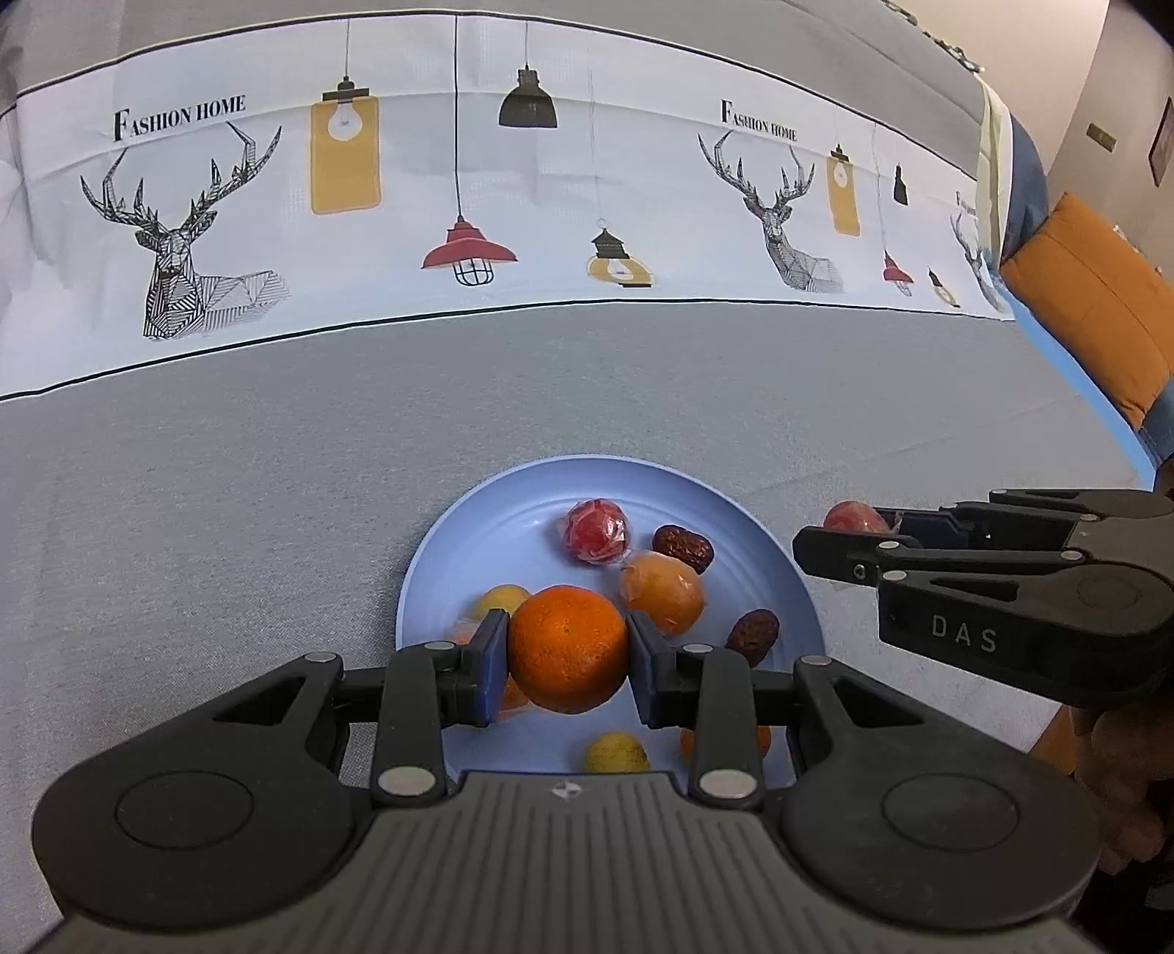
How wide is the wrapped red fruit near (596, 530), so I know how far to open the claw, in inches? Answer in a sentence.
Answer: To grasp the wrapped red fruit near (596, 530), the gripper must open about 1.3 in.
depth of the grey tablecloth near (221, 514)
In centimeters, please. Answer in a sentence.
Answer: From the viewpoint of this photo, the grey tablecloth near (221, 514) is 24.5 cm away.
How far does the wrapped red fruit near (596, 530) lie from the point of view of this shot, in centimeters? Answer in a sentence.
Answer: The distance between the lens and the wrapped red fruit near (596, 530) is 25.7 cm.
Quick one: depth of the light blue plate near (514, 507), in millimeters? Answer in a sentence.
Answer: The estimated depth of the light blue plate near (514, 507) from the camera is 272 mm.
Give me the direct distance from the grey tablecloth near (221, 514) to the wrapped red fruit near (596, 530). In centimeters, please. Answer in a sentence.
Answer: The Euclidean distance from the grey tablecloth near (221, 514) to the wrapped red fruit near (596, 530) measures 19.6 cm.
